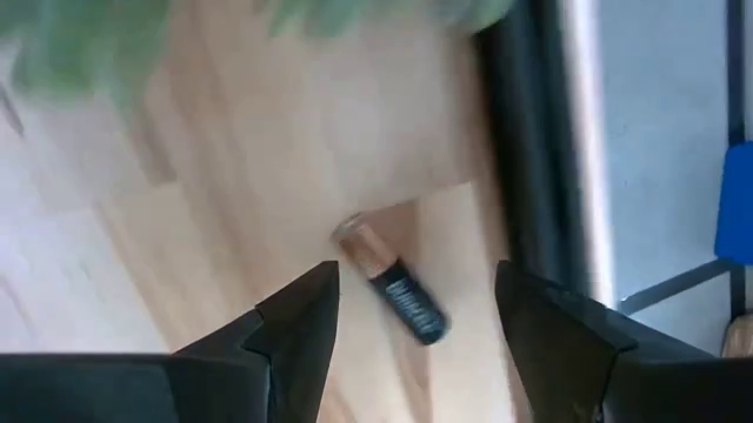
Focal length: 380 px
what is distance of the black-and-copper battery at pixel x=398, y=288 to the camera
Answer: The black-and-copper battery at pixel x=398, y=288 is at a depth of 14.1 centimeters.
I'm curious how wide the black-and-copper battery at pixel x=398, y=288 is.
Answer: The physical width of the black-and-copper battery at pixel x=398, y=288 comes out to 1.4 centimeters.
